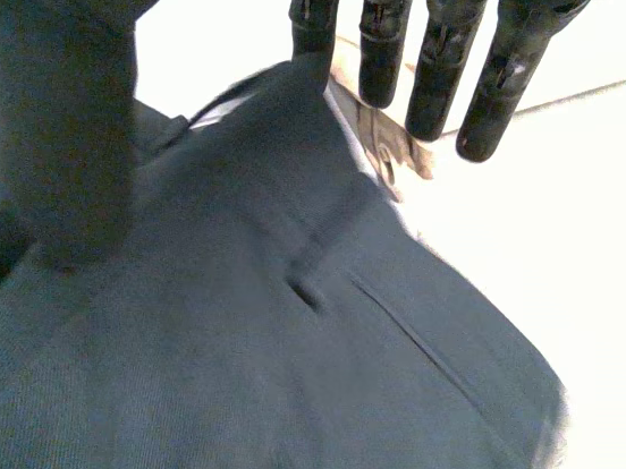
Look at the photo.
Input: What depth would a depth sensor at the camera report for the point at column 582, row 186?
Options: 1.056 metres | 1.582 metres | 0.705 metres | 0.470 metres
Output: 0.705 metres
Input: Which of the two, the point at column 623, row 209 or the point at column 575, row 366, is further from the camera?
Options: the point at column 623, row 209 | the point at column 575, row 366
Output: the point at column 623, row 209
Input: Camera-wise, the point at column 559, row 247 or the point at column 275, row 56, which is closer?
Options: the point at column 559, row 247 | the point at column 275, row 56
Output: the point at column 275, row 56
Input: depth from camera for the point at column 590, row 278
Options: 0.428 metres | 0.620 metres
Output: 0.620 metres
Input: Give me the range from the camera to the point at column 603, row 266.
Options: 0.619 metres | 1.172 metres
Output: 0.619 metres
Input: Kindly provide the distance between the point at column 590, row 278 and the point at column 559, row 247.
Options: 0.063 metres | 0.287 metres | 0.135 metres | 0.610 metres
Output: 0.063 metres
